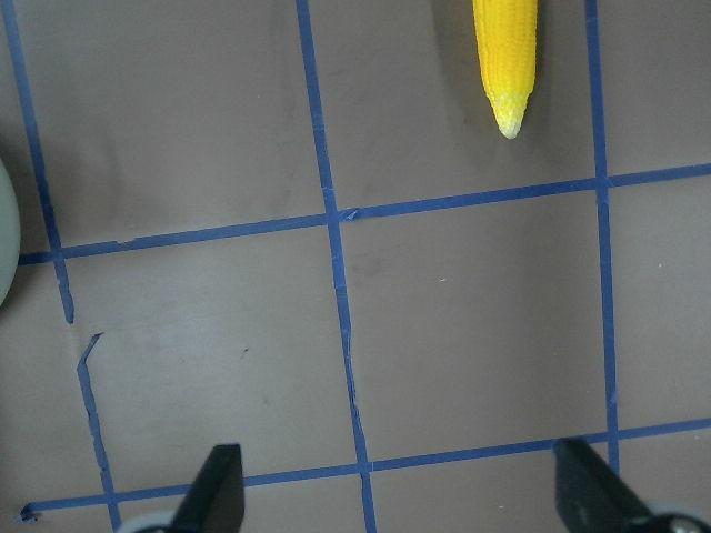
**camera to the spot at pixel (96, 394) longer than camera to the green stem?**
Green stem not visible

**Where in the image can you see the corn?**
(508, 56)

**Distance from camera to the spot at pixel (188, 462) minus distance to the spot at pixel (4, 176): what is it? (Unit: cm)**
8.4 centimeters

